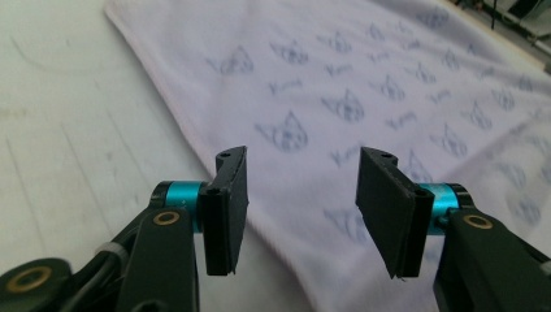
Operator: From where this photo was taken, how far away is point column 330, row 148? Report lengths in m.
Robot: 0.166 m
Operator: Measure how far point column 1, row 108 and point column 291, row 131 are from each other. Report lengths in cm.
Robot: 13.9 cm
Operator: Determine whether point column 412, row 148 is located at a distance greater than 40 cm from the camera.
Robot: nope
